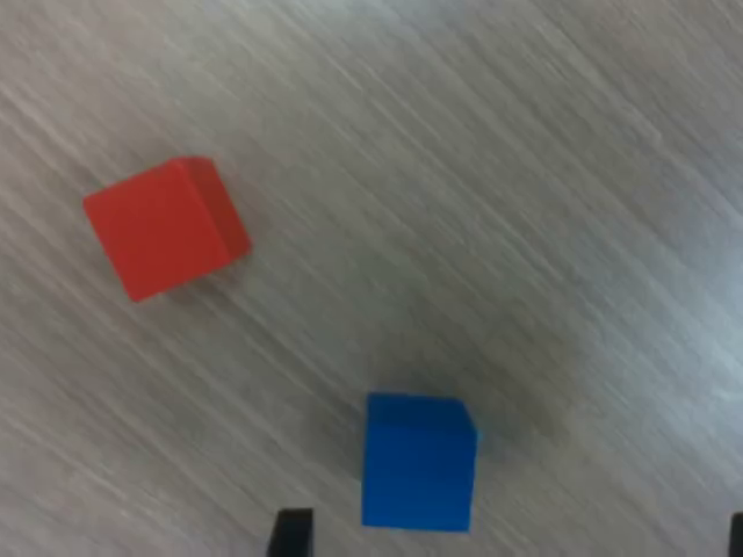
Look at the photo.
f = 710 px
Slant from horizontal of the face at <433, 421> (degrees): 89 deg
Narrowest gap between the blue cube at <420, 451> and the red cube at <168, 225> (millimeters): 48 millimeters
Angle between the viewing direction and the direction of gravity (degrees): 9 deg
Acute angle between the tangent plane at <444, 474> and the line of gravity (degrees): 88 deg
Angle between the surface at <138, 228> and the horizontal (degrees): 2 deg
